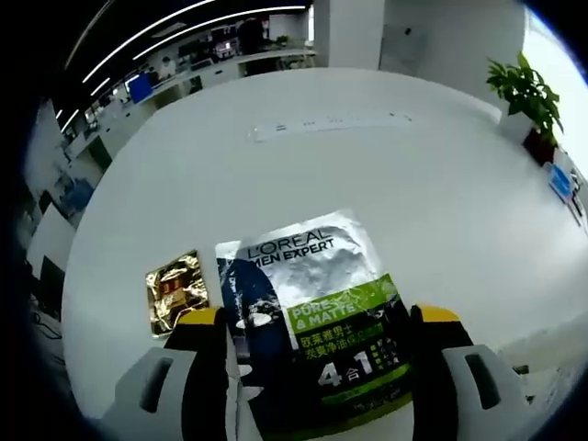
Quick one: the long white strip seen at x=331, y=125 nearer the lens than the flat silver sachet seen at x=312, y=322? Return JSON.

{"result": false}

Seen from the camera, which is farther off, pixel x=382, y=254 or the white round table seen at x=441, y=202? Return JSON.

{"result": "white round table seen at x=441, y=202"}

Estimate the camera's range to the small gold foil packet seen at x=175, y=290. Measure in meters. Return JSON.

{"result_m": 0.122}

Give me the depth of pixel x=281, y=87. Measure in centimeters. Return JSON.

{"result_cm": 39.8}

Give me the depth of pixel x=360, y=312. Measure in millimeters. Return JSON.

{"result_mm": 113}

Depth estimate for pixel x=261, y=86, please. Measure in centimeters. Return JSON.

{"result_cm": 42.4}

